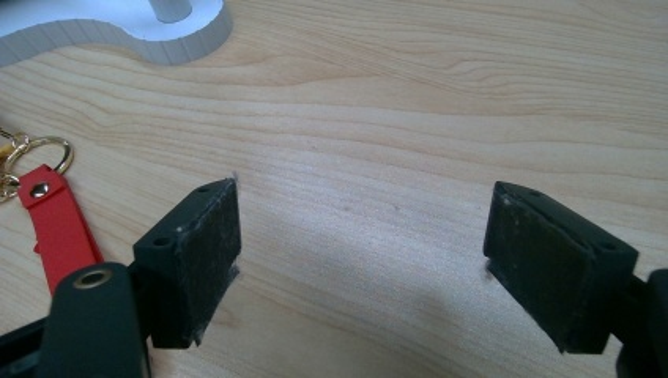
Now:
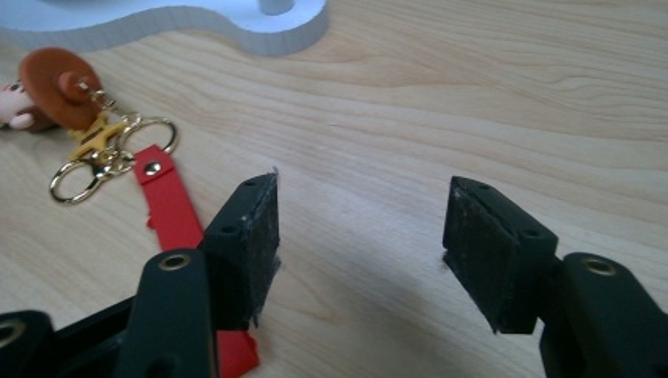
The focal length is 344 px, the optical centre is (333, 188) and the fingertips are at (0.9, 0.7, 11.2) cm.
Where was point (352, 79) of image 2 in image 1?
[254, 80]
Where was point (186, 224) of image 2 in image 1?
[79, 244]
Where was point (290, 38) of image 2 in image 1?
[189, 44]
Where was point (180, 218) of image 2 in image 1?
[72, 238]
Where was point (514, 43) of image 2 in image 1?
[410, 33]
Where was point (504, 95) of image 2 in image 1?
[402, 83]
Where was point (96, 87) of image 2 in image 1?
out of view
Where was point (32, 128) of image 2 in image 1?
out of view
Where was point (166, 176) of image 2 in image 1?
[56, 197]
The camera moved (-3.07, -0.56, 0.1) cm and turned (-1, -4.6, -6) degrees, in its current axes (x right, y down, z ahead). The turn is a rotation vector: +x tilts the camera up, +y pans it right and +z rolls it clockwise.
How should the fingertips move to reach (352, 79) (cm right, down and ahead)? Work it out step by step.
Same point in image 1: (254, 80)
Lens distortion: small
With the camera's turn undone = (254, 80) rotated by (1, 4.6, 6) degrees = (294, 69)
Disparity in x = 294 - 352 = -58 px
Pixels from centre = 294 - 333 = -39 px
Depth = (focal length × move right - pixels from centre × move ahead) / disparity = (344 × (-3.07) - (-39) × 0.1) / (-58) = (-1056.08 - (-3.9)) / (-58) = -1052.18 / (-58) = 18.1 cm
Right of the camera = (x - centre x) × depth / focal length = (352 - 333) × 18.1 / 344 = 1.0 cm
Down from the camera = (y - centre y) × depth / focal length = (79 - 188) × 18.1 / 344 = -5.7 cm
Offset = (right, down, depth) - fingertips = (1.0, -5.7, 18.1) - (0.9, 0.7, 11.2) = (0.1, -6.4, 6.9) cm
Between the fingers? no
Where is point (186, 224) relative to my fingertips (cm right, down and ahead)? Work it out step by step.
Same point in image 1: (79, 244)
Lens distortion: small
With the camera's turn undone = (79, 244) rotated by (1, 4.6, 6) degrees = (116, 211)
Disparity in x = 116 - 186 = -70 px
Pixels from centre = 116 - 333 = -217 px
Depth = (focal length × move right - pixels from centre × move ahead) / disparity = (344 × (-3.07) - (-217) × 0.1) / (-70) = (-1056.08 - (-21.7)) / (-70) = -1034.38 / (-70) = 14.8 cm
Right of the camera = (x - centre x) × depth / focal length = (186 - 333) × 14.8 / 344 = -6.3 cm
Down from the camera = (y - centre y) × depth / focal length = (224 - 188) × 14.8 / 344 = 1.5 cm
Offset = (right, down, depth) - fingertips = (-6.3, 1.5, 14.8) - (0.9, 0.7, 11.2) = (-7.2, 0.8, 3.6) cm
Between the fingers? no
